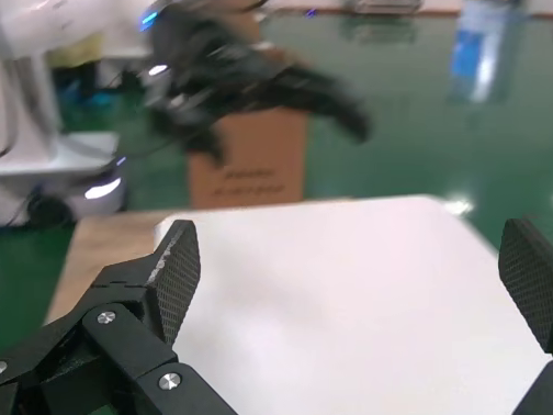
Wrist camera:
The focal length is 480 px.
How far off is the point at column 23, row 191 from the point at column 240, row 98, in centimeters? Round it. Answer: 227cm.
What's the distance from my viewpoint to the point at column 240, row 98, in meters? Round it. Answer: 0.35m.
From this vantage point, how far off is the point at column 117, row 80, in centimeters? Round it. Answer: 427cm.
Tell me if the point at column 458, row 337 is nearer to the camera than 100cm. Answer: Yes.
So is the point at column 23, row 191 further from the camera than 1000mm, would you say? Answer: Yes.
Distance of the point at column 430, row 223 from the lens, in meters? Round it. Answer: 0.89m.
